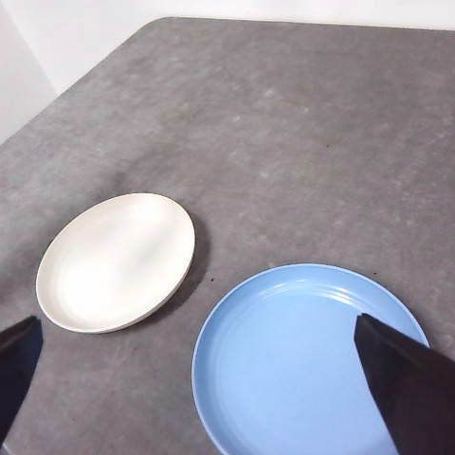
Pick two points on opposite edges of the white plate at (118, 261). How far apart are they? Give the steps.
Real span ≈ 19.6 cm
Edges: (44, 311), (188, 215)
Span in pixels = √((188 − 44)² + (311 − 215)²) = 173 px
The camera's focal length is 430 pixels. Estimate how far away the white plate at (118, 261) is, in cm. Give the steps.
Depth = focal length × real span / span in pixels = 430 × 19.6 / 173 = 48.7 cm
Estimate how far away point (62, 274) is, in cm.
52.9
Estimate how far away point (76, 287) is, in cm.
51.8
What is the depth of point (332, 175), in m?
0.523
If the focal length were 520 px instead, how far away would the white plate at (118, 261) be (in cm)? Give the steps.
Depth = focal length × real span / span in pixels = 520 × 19.6 / 173 = 58.9 cm
